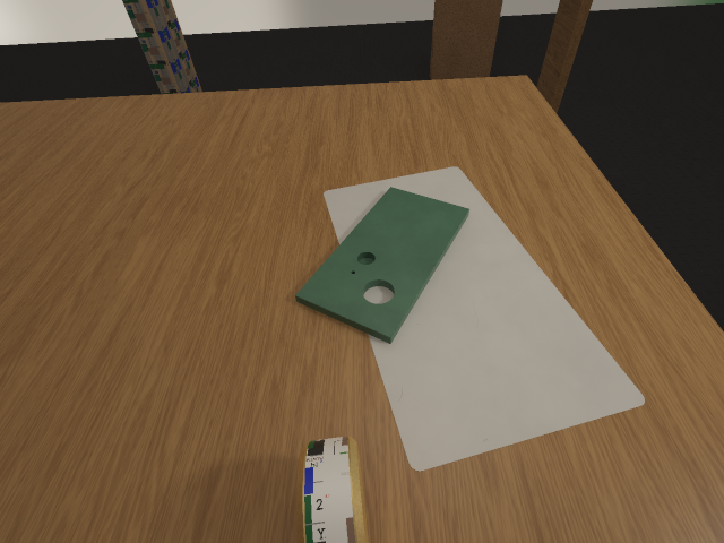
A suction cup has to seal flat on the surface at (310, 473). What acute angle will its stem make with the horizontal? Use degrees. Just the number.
73
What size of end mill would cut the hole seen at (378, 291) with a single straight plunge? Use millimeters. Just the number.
33
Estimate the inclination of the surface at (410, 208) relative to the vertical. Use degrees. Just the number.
90
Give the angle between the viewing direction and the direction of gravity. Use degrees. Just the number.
44
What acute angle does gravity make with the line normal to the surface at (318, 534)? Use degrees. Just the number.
25
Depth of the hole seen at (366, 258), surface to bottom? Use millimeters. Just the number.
9
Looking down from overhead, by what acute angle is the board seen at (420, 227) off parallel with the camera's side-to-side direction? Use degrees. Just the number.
60
